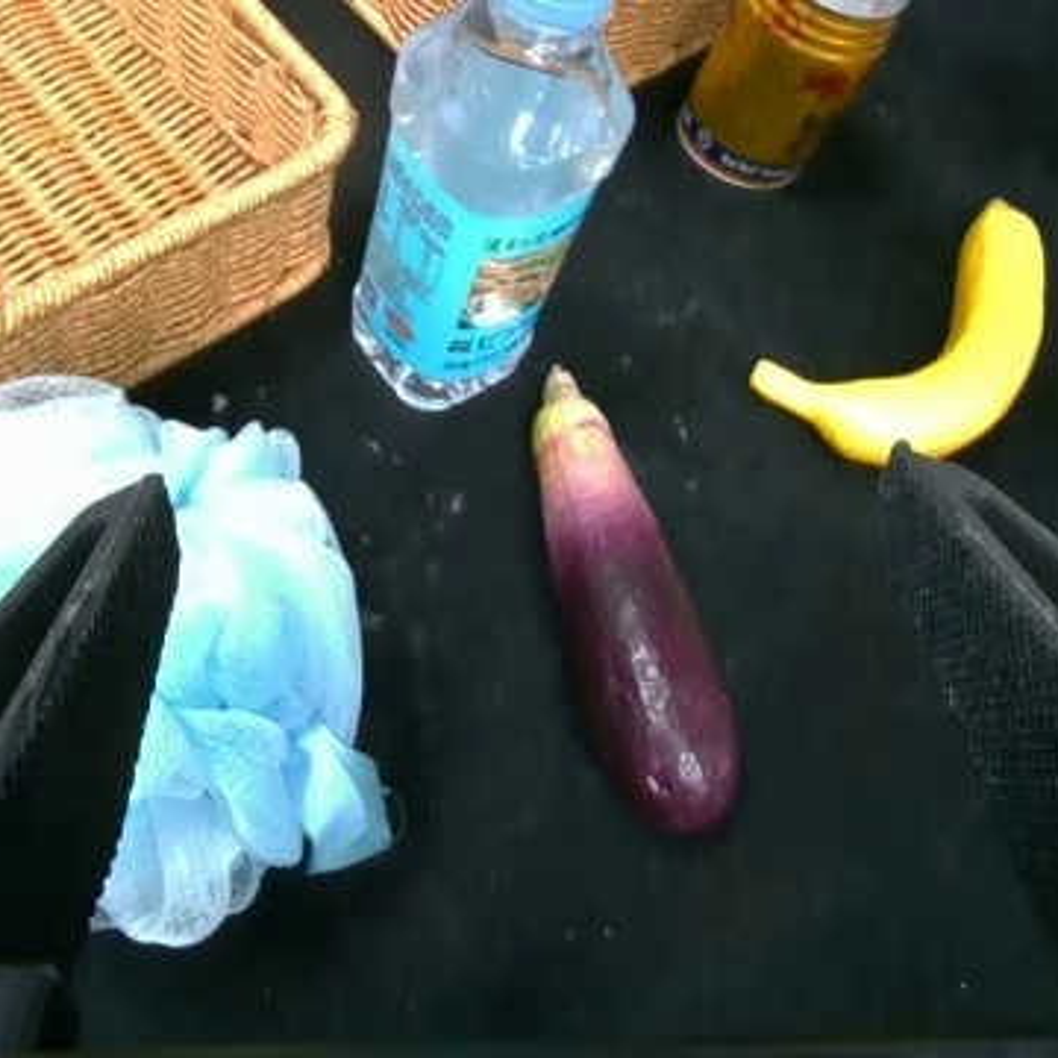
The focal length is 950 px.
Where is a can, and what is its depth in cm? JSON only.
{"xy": [797, 48], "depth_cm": 38.4}
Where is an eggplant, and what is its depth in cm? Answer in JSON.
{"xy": [659, 709], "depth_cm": 28.4}
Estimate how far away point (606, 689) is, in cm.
29.4
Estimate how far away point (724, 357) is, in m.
0.394
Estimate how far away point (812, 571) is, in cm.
35.6
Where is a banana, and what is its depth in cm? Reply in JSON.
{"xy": [933, 409], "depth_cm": 37.1}
